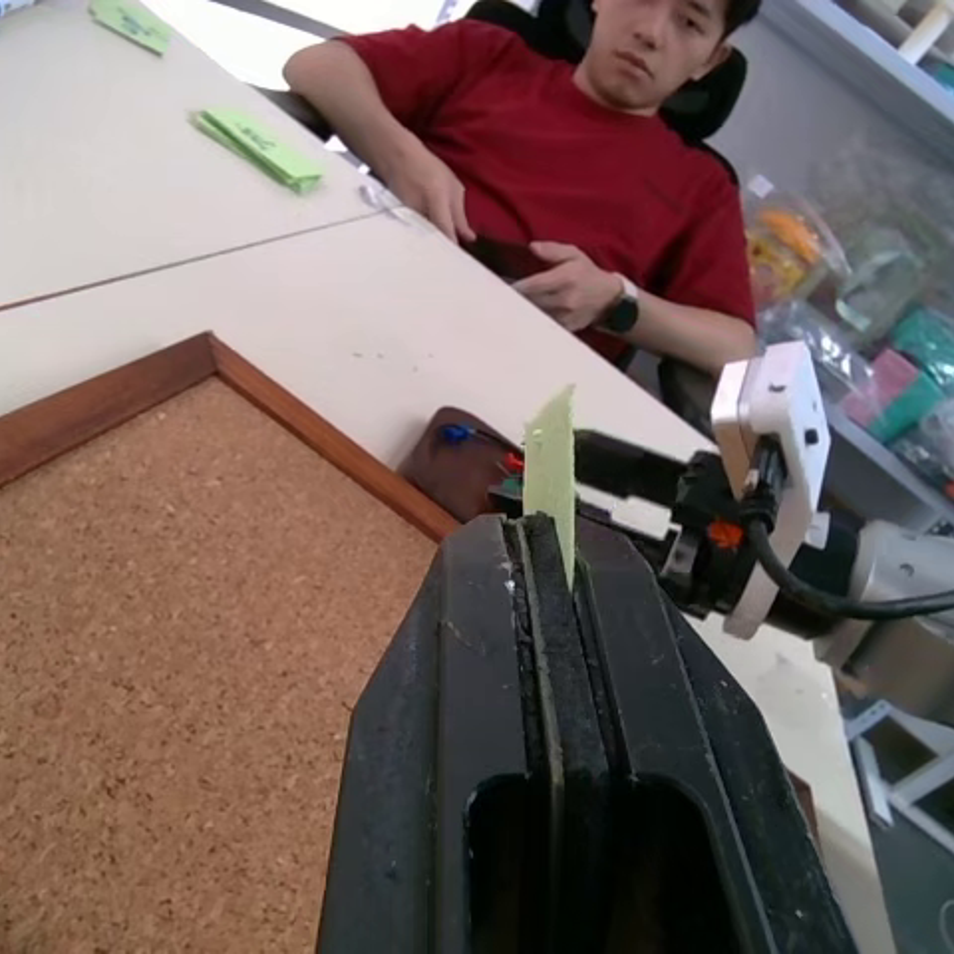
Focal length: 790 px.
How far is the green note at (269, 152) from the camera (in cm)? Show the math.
Real size ≈ 8.6 cm
Edges: (205, 111), (317, 183)
Size in pixels = sqrt((317 - 205)^2 + (183 - 111)^2) = 133 px
Depth = focal length * real size / size in pixels = 790 * 8.6 / 133 = 51.1 cm
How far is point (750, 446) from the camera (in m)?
0.260
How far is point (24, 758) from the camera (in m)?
0.158
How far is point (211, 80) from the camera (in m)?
0.608
